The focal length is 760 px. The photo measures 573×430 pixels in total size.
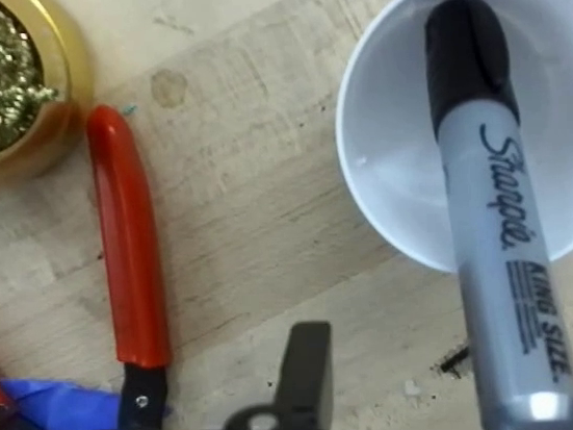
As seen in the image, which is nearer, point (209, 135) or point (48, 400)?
point (209, 135)

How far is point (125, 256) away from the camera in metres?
0.260

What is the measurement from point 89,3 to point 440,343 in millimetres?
163

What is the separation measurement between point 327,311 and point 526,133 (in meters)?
0.104

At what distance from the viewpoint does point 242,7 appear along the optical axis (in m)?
0.256

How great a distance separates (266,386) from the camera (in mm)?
281

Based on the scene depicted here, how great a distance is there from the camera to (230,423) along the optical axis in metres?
0.116

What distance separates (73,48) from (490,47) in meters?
0.130

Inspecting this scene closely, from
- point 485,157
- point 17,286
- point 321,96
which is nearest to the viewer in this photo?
point 485,157

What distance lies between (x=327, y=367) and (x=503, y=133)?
0.083 metres

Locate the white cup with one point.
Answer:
[383,167]

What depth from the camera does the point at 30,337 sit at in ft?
0.931

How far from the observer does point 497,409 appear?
5.53 inches

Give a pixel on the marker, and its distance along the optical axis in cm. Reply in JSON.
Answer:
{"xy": [495, 209], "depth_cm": 16.8}

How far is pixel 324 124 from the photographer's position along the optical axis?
26.0 cm

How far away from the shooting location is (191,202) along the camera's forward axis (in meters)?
0.270

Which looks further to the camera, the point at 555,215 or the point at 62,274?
the point at 62,274

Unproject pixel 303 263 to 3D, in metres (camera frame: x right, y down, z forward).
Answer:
(0.006, 0.017, 0.271)

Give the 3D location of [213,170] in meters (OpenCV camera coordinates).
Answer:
(-0.024, -0.015, 0.267)
